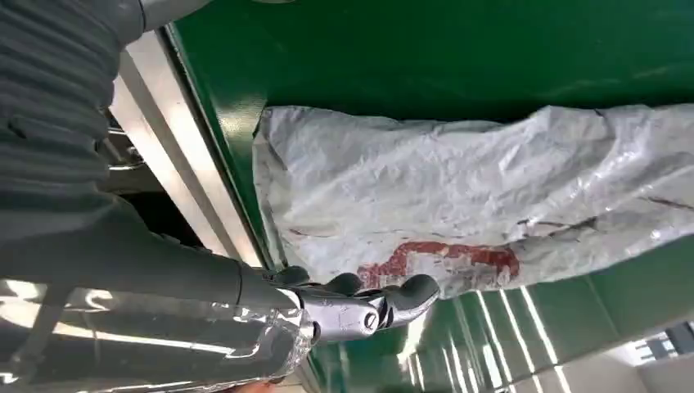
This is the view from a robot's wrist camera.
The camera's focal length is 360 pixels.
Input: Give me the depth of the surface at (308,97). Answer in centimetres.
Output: Along the camera's viewing axis, the surface at (308,97) is 16.8 cm out.
